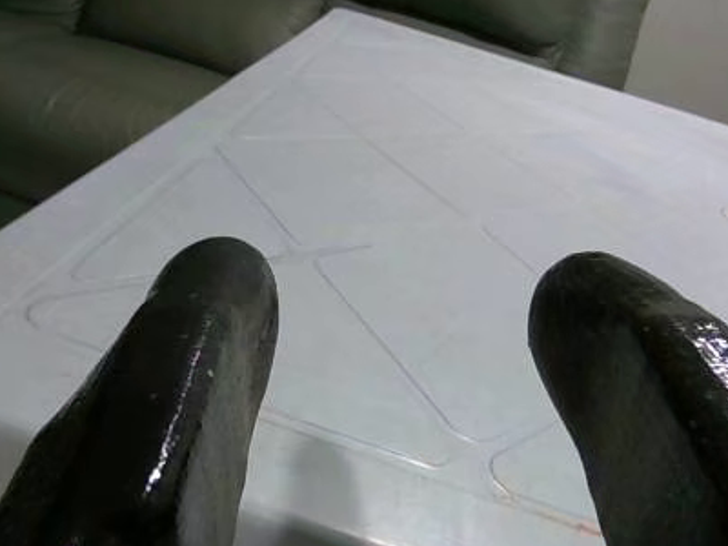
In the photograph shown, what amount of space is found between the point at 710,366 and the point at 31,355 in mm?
183

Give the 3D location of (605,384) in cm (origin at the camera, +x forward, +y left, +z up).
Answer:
(8.6, -2.7, -1.3)

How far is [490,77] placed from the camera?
0.751 m

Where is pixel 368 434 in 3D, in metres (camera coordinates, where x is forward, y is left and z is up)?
(0.220, -0.001, -0.047)

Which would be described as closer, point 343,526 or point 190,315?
point 190,315

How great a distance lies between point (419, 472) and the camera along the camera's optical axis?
0.212 metres

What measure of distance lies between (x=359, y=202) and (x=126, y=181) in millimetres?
114

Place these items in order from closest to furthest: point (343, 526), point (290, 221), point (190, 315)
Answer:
point (190, 315) < point (343, 526) < point (290, 221)

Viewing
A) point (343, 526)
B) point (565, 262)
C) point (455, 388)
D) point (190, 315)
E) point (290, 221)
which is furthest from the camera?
point (290, 221)

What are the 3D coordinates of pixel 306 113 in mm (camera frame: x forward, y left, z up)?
(477, 37, 104)

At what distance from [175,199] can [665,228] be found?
0.314 metres

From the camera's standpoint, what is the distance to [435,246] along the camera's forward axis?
35.1 cm

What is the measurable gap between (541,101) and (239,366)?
0.693m

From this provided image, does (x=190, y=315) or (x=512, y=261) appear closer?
(x=190, y=315)

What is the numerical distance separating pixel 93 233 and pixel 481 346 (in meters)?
0.149

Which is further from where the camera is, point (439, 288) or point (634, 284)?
point (439, 288)

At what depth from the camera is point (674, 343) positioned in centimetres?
7.5

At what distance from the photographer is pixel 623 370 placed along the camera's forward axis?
0.265 ft

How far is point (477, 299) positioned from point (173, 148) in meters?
0.166

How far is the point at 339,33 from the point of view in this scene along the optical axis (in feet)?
2.383

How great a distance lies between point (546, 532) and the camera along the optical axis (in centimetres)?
20.7

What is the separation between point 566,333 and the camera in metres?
0.096

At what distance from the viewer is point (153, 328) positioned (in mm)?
75
